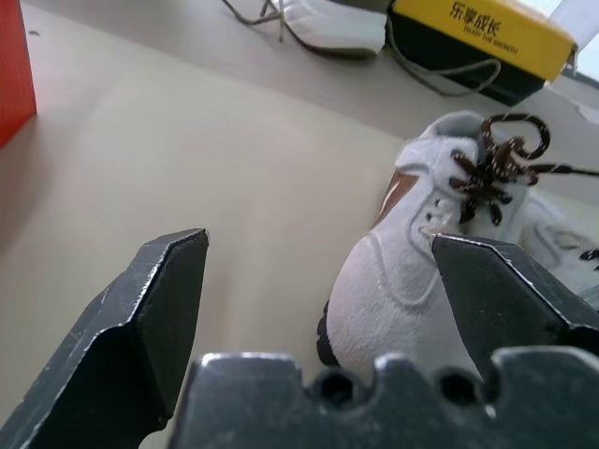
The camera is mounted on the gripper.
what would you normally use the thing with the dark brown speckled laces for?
wearing on your foot
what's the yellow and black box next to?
it's next to a white shoe with a loose lace at the top of the photo.
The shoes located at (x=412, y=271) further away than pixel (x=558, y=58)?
no
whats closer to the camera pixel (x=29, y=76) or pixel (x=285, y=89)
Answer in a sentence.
The nearer to the camera, of pixel (x=29, y=76) and pixel (x=285, y=89), is pixel (x=29, y=76).
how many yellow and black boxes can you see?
just one
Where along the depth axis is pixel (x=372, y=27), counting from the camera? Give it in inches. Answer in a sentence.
The distance from the camera to pixel (x=372, y=27) is 12.7 in.
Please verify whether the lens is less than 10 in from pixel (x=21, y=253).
yes
